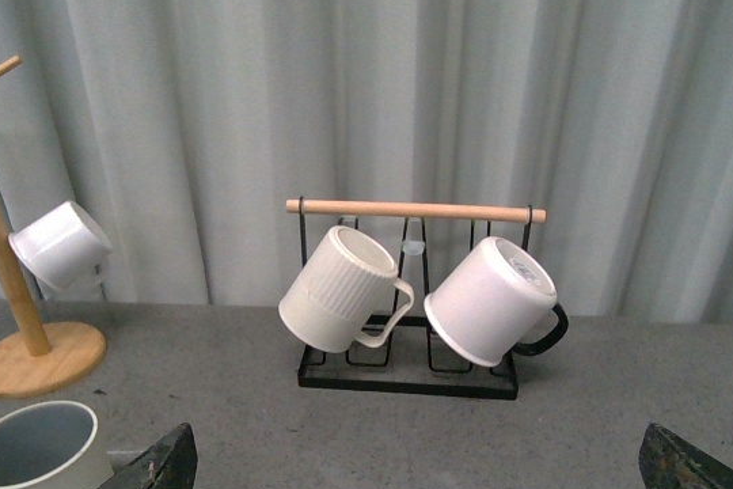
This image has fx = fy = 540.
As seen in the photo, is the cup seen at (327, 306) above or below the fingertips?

above

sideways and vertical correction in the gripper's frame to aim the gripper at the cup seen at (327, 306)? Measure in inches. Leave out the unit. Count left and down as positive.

(1.6, 6.6)

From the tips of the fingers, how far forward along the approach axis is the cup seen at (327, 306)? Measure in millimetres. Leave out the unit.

350

